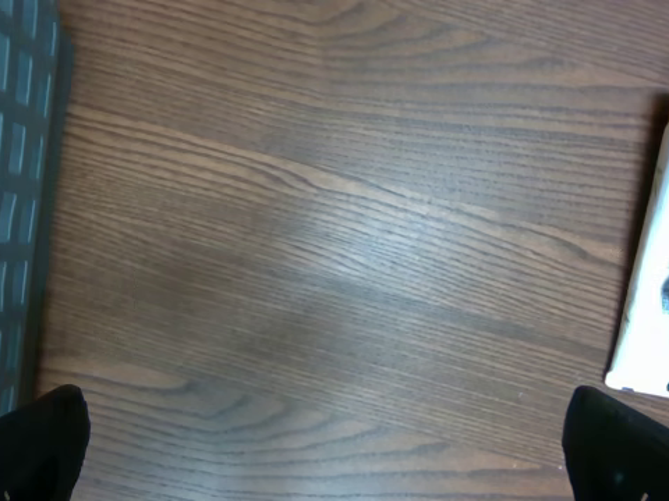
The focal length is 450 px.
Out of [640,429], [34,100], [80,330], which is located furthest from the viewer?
[80,330]

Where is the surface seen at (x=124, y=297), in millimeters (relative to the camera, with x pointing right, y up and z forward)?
(-143, -32, 302)

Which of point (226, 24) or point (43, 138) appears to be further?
point (226, 24)

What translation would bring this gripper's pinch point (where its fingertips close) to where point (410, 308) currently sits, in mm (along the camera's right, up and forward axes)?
(57, -6, 221)

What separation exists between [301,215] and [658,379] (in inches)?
10.68

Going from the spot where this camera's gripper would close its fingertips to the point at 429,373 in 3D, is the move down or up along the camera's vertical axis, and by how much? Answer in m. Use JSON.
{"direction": "down", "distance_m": 0.052}

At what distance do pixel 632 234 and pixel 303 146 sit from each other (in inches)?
9.53

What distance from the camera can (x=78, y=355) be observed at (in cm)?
29.9

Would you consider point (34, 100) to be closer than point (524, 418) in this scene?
Yes

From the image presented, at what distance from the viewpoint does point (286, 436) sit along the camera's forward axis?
30.9 centimetres

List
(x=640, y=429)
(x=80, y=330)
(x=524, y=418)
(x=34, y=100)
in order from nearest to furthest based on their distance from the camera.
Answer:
(x=640, y=429), (x=34, y=100), (x=80, y=330), (x=524, y=418)

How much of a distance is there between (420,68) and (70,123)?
24.3cm

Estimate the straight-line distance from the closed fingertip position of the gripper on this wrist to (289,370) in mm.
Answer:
221

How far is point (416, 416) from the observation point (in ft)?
1.035

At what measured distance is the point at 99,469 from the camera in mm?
300

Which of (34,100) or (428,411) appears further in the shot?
(428,411)

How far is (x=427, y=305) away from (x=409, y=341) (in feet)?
0.092

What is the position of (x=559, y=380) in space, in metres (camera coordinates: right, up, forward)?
(0.159, -0.092, 0.323)

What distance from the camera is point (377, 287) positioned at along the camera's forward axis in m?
0.314

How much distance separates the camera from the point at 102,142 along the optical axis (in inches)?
11.85

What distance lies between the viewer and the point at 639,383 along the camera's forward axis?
320 millimetres

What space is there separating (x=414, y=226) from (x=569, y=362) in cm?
14.7

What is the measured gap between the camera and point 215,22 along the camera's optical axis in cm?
30.7

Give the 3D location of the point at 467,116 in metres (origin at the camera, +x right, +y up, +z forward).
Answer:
(0.093, 0.094, 0.320)

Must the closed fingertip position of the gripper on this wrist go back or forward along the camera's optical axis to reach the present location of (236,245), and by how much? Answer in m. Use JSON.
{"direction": "forward", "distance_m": 0.212}

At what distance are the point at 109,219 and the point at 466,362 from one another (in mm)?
265

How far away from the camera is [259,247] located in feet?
1.012
